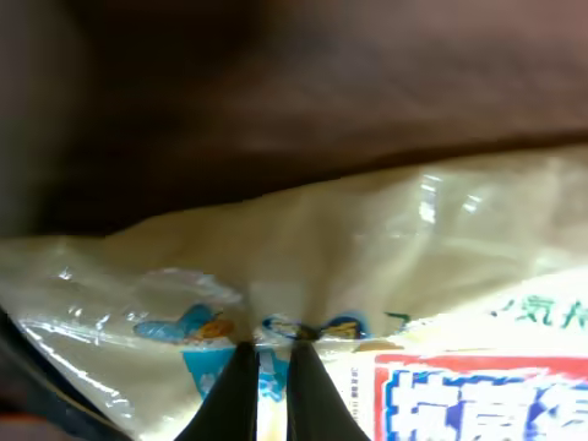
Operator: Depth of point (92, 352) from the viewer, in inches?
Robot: 3.5 inches
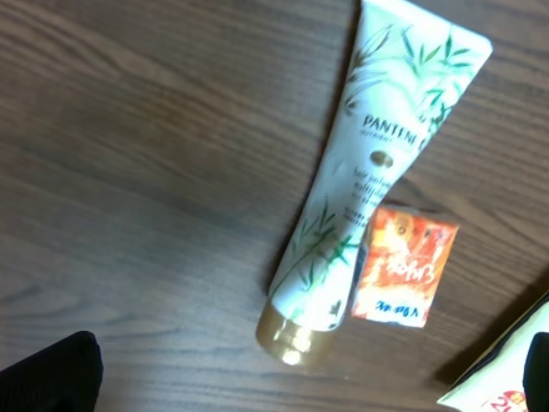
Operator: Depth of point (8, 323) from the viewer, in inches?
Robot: 11.1 inches
